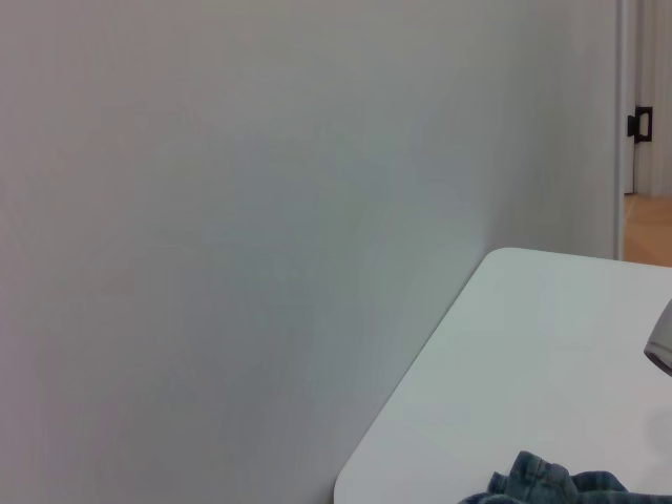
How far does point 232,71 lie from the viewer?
1.270 feet

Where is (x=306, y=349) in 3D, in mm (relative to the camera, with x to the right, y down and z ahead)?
(-18, 73, 491)

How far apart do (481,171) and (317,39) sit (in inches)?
13.42

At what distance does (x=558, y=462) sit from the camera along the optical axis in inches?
20.16

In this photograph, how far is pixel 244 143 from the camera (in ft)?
1.321

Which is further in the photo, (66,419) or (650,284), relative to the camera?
(650,284)

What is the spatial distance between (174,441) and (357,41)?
0.317 m

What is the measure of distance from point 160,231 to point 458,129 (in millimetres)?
402

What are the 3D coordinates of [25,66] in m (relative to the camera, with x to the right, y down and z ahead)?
(-0.134, -0.084, 0.286)

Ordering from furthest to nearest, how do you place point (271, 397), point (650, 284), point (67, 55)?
point (650, 284) → point (271, 397) → point (67, 55)

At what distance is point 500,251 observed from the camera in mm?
771

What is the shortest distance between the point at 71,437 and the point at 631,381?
458 millimetres

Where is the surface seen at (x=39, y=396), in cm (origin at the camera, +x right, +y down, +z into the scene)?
(-14.0, 6.9, 31.3)

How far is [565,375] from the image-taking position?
58.5cm

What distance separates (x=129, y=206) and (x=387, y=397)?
356 millimetres

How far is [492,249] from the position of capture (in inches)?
31.37

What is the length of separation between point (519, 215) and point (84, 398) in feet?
2.176

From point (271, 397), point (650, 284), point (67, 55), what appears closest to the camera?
point (67, 55)

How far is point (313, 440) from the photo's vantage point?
518 millimetres

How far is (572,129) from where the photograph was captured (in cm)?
102.4

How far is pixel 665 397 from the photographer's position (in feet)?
1.779

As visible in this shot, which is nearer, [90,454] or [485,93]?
[90,454]
